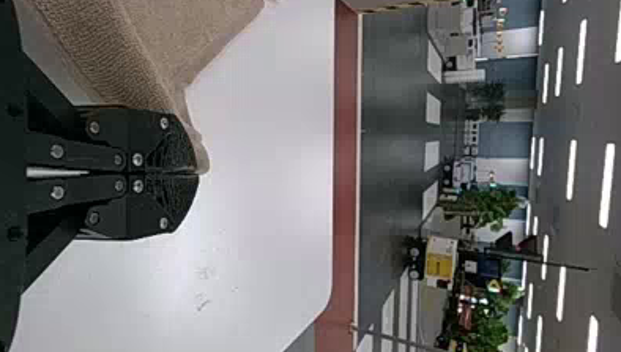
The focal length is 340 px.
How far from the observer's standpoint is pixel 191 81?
32.0 centimetres

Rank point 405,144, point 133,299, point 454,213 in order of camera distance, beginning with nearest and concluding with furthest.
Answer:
point 133,299 → point 405,144 → point 454,213

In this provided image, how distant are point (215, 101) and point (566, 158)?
941.3 cm

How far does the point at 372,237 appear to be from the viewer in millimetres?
3742

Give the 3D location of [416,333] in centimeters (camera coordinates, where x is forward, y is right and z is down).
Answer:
(628.0, 195.0, 289.2)

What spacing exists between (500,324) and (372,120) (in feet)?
29.750

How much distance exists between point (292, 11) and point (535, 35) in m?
14.943

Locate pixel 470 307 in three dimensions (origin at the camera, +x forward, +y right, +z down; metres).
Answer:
(10.531, 4.934, 4.039)

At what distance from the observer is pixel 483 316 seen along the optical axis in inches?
393.10

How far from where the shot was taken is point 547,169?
9537mm

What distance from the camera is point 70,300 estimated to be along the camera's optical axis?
238 millimetres

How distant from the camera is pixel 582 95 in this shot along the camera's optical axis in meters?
6.632

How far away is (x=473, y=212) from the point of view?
318.31 inches

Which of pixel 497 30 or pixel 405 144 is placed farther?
pixel 497 30

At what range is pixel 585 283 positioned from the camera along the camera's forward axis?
225.84 inches

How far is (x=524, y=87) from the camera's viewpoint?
12876mm

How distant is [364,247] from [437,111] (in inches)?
195.81

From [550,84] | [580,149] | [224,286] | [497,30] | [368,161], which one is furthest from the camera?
[497,30]

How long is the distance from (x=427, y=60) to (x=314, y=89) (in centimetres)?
644.2

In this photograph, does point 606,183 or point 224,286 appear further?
point 606,183

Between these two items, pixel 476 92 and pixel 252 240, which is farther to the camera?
pixel 476 92

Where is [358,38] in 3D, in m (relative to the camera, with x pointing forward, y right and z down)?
(3.003, 0.425, -1.215)

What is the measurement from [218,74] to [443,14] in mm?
6848
